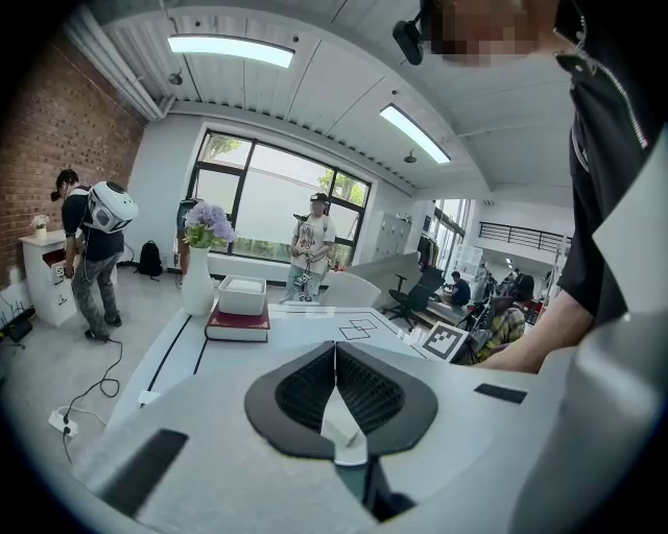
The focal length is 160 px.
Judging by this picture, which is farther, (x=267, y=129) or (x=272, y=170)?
(x=272, y=170)

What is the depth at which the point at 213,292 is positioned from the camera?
1.328 ft

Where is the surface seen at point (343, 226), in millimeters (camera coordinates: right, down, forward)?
(210, -879, 3465)

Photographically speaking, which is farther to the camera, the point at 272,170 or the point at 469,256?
the point at 469,256

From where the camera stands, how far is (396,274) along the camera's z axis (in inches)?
109.00

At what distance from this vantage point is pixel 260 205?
104.16 inches

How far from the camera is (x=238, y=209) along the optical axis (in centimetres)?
247.0

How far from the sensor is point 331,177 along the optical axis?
3.033 metres

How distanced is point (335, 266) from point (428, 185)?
294.6cm

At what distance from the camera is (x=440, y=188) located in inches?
115.79

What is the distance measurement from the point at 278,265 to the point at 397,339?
257.9 cm

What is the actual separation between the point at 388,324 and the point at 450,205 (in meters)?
6.107

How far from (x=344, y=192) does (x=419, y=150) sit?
167.2cm

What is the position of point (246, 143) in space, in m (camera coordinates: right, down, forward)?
(-1.593, -2.236, 2.228)

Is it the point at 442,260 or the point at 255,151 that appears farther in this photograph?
the point at 442,260

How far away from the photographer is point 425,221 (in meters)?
4.098

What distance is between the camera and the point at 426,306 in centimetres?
232.0

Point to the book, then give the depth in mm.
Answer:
(238, 326), 345 mm
